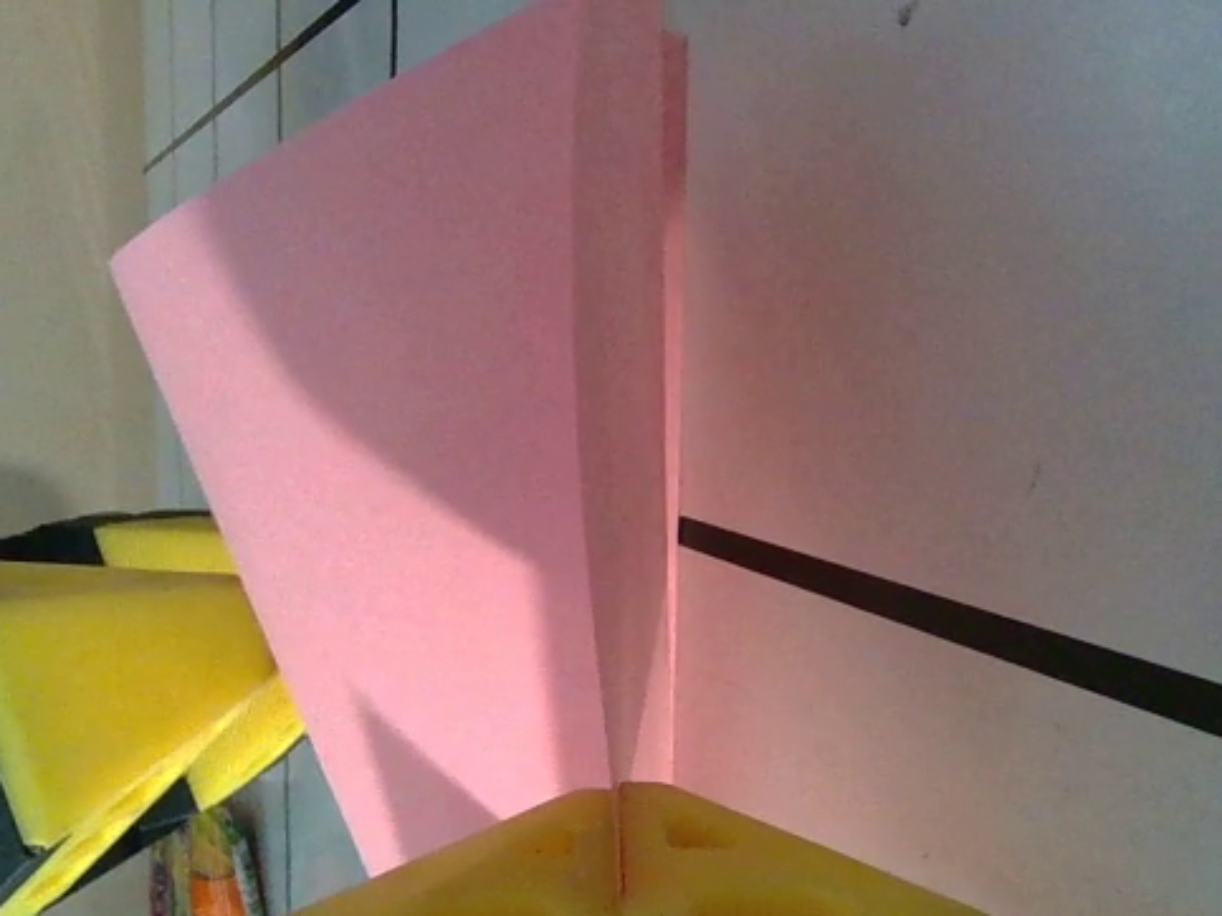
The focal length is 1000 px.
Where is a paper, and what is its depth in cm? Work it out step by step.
Location: (403, 327)
Edges: (380, 91), (666, 772)
Span in pixels = sqrt((666 - 380)^2 + (772 - 91)^2) = 739 px
Actual span ≈ 9.0 cm
Distance from the camera = focal length * actual span / span in pixels = 1000 * 9.0 / 739 = 12.2 cm
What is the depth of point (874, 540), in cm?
10.2
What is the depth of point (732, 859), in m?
0.074
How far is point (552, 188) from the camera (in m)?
0.111
